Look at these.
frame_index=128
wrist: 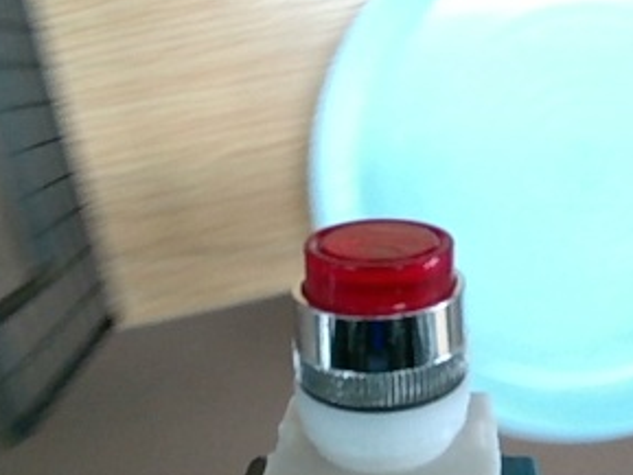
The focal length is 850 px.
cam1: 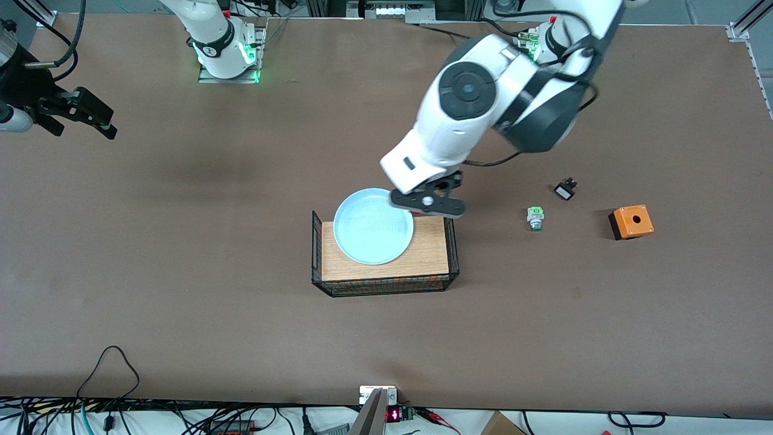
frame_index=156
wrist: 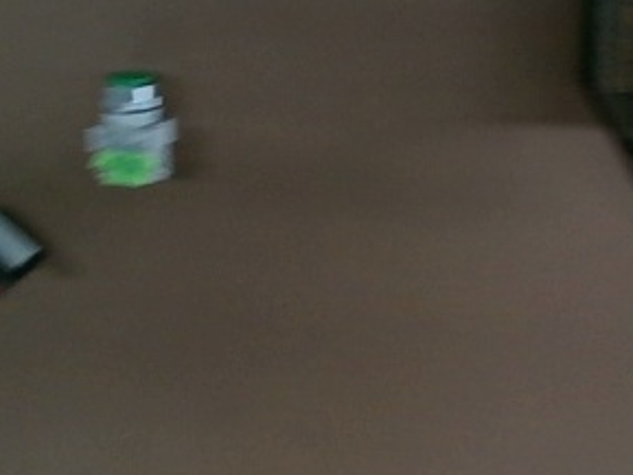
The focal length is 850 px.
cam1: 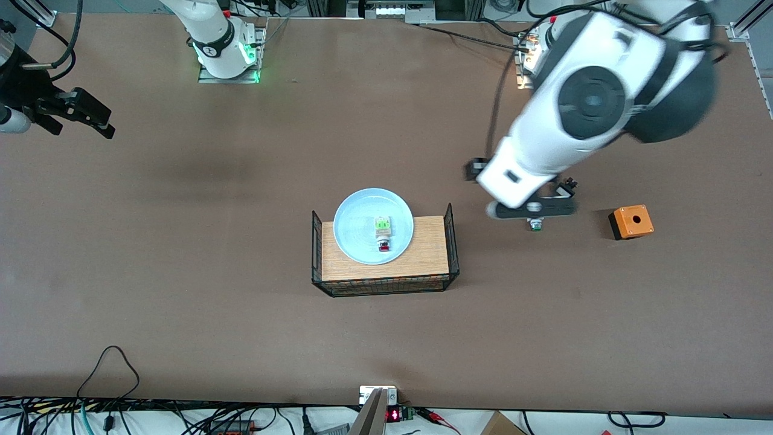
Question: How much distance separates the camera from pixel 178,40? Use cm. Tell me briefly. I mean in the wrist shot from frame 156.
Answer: 51.2 centimetres, roughly.

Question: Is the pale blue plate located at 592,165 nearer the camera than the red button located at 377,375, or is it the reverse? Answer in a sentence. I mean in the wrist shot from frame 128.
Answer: The nearer one is the red button.

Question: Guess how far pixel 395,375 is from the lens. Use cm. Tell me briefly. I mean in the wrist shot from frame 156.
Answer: Maybe 57.6 centimetres.

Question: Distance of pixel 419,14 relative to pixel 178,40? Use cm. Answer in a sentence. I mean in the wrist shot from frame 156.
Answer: They're about 14.3 centimetres apart.

